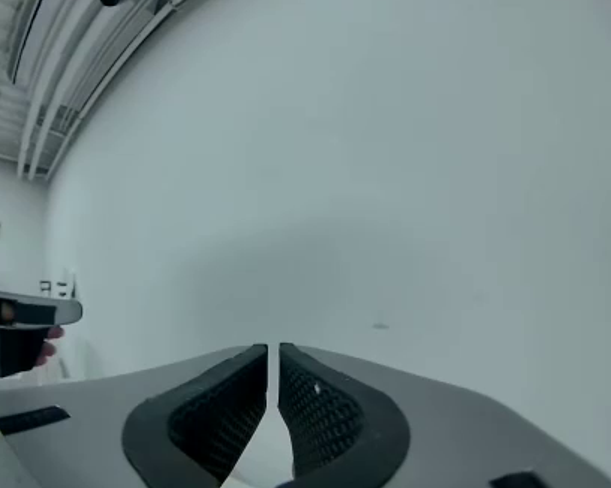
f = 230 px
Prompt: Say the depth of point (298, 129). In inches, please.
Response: 18.1

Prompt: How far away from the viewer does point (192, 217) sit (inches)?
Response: 22.0

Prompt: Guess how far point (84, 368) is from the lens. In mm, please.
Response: 842

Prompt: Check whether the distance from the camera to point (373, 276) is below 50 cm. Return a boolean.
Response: True

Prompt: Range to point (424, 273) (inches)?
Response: 13.7

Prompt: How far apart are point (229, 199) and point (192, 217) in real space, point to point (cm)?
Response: 13.8

